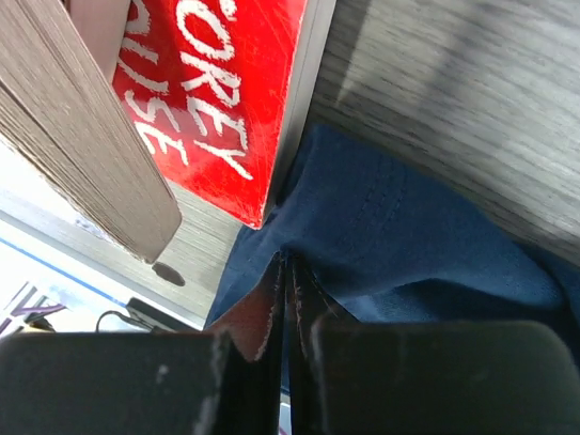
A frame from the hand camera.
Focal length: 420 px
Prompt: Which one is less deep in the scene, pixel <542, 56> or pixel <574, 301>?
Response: pixel <542, 56>

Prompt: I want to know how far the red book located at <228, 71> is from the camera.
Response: 8.1 cm

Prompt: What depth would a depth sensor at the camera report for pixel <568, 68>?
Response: 7.2 cm

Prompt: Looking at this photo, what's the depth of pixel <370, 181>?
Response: 10.5 cm

